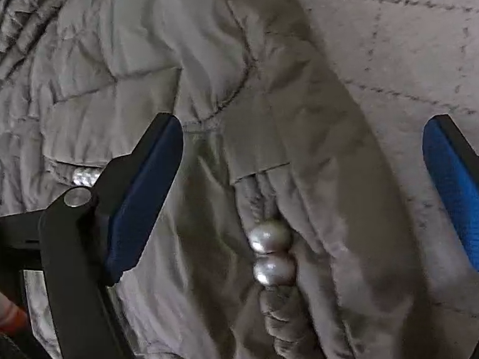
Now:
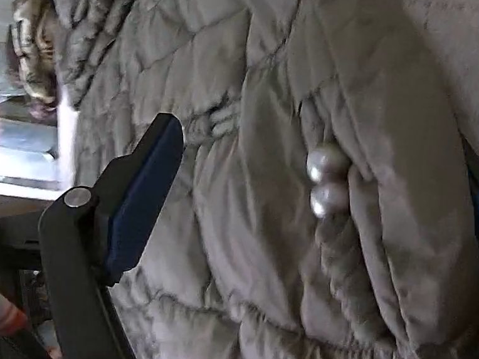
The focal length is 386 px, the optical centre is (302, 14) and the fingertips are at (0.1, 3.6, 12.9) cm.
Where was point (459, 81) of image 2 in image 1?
[390, 159]
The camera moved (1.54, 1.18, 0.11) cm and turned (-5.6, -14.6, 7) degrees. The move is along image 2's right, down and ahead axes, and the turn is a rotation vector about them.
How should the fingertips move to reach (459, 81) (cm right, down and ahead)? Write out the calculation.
Same point in image 1: (390, 159)
Lens distortion: large, but it mostly cancels out here
With the camera's turn undone = (390, 159) rotated by (5.6, 14.6, -7) degrees = (514, 111)
Disparity in x = 514 − 459 = 55 px
Pixels from centre = 514 − 302 = 212 px
Depth = (focal length × move right − pixels from centre × move ahead) ÷ disparity = (386 × 1.54 − 212 × 0.11) ÷ 55 = (594.44 − 23.32) ÷ 55 = 571.12 ÷ 55 = 10.4 cm
Right of the camera ≈ 4.5 cm
Down from the camera ≈ 1.9 cm
From the fingertips = (right, down, depth) − fingertips = (4.5, 1.9, 10.4) − (0.1, 3.6, 12.9) = (4.4, -1.7, -2.5) cm
Would closing now pinch that exact spot? no
